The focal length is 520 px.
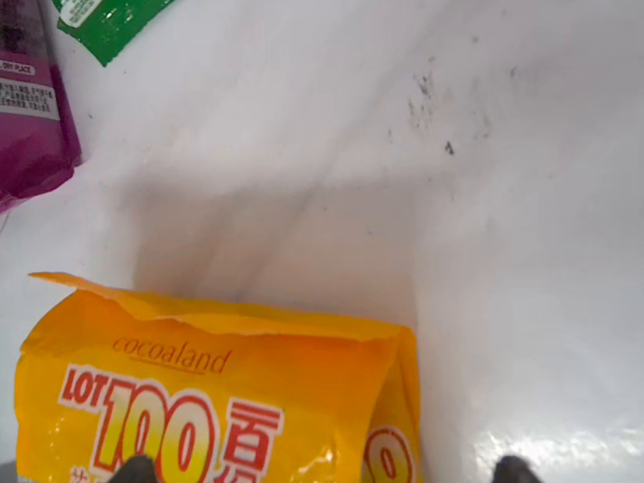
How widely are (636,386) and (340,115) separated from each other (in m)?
0.108

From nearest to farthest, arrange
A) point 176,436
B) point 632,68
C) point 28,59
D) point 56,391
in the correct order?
point 632,68 → point 176,436 → point 56,391 → point 28,59

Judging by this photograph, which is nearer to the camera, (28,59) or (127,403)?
(127,403)

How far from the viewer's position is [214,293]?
0.667ft

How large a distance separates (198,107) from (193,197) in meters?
0.032

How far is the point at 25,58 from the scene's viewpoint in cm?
20.6

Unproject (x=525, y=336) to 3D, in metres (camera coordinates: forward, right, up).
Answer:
(0.151, 0.057, -0.024)

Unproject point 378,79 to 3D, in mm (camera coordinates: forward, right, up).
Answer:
(157, 17, 47)

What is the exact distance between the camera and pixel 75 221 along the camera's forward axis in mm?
235

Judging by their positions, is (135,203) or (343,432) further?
(135,203)

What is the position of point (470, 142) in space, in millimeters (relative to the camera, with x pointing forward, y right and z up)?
(148, 42, 27)

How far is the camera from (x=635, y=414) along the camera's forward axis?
0.141 meters

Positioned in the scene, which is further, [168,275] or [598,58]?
[168,275]

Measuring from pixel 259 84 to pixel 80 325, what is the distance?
0.097m

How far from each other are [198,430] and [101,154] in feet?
0.411

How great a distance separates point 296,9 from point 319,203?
6.0cm

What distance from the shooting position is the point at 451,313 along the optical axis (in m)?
0.160

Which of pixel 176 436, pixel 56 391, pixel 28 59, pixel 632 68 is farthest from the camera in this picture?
pixel 28 59

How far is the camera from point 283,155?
17.8 centimetres

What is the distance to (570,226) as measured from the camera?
0.458 feet

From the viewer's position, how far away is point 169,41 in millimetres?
192

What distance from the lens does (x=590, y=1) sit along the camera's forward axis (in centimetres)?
12.7

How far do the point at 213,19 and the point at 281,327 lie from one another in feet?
0.347
